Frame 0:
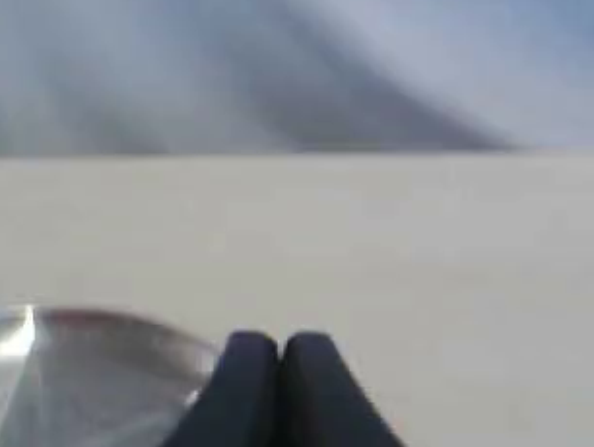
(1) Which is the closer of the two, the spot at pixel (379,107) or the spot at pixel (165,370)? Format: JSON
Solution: {"estimate": "spot at pixel (165,370)"}
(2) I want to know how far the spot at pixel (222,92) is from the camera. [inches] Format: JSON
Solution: {"estimate_in": 44.6}
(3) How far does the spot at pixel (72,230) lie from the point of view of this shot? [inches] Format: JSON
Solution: {"estimate_in": 25.2}
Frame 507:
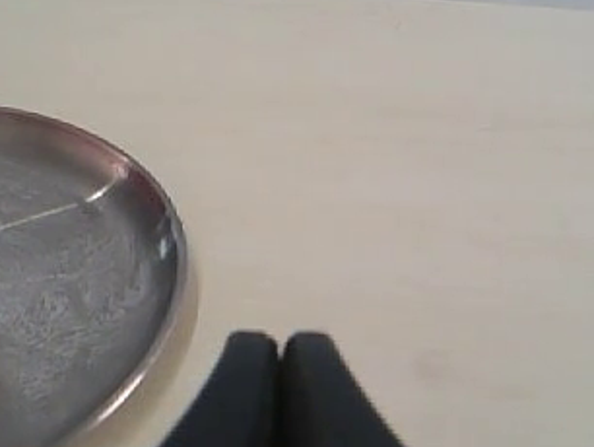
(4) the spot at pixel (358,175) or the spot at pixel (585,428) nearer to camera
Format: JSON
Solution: {"estimate": "spot at pixel (585,428)"}
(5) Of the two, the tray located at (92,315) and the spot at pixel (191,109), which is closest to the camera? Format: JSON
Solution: {"estimate": "tray located at (92,315)"}
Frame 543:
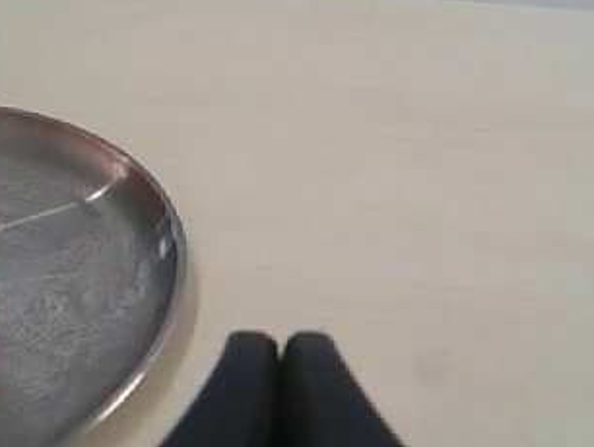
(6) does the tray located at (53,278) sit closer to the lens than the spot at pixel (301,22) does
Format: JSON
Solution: {"estimate": true}
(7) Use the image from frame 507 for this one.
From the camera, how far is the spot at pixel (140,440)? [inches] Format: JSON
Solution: {"estimate_in": 13.6}
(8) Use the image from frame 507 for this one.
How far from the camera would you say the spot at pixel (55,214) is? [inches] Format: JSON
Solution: {"estimate_in": 17.4}
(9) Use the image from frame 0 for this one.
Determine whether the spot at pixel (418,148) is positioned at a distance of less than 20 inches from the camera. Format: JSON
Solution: {"estimate": false}
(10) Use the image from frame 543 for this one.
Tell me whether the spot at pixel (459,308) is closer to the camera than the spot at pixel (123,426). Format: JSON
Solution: {"estimate": false}
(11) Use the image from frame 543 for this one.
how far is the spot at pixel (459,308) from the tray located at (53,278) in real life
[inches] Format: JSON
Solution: {"estimate_in": 6.9}
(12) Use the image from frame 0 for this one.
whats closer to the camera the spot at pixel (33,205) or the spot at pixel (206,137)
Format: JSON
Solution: {"estimate": "spot at pixel (33,205)"}
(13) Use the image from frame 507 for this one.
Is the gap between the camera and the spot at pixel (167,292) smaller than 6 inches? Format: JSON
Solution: {"estimate": false}
